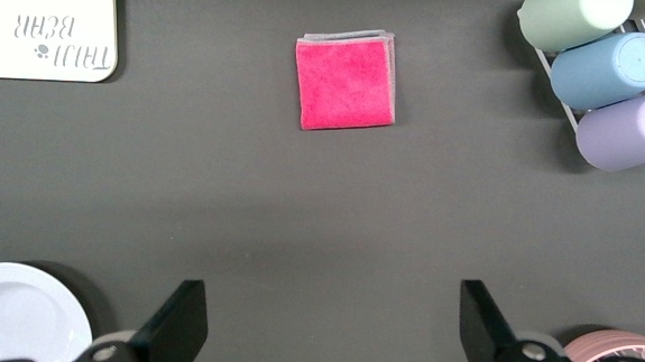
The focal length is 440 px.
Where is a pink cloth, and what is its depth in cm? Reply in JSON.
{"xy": [346, 70], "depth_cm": 55.3}
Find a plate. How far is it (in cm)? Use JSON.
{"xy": [39, 322], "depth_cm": 62.8}
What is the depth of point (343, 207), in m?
0.592
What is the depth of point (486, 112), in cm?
56.7
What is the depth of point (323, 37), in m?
0.558
